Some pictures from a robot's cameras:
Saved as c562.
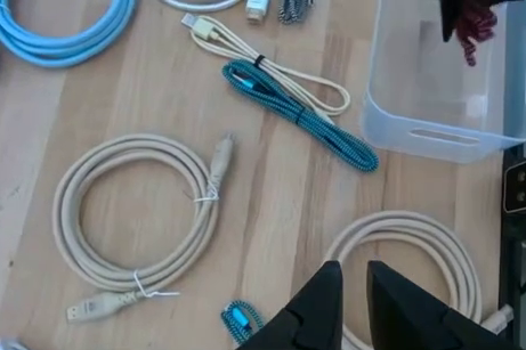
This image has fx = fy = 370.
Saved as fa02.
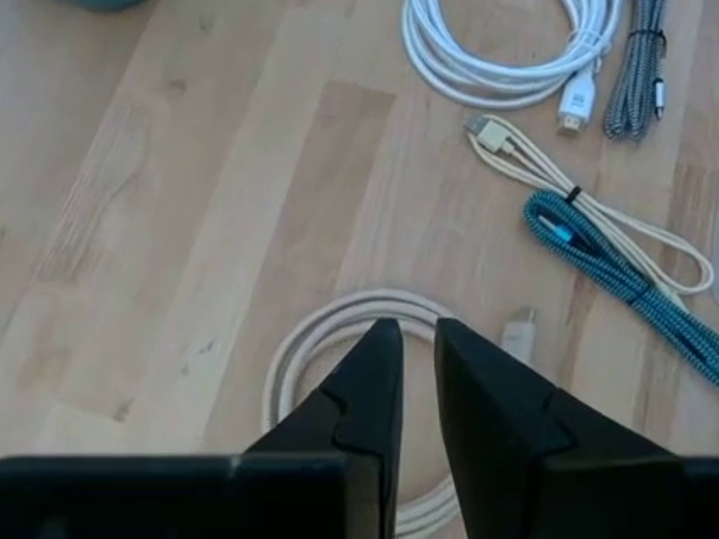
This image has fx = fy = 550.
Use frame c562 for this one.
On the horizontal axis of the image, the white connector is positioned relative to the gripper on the left.
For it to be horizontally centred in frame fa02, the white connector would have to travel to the left.
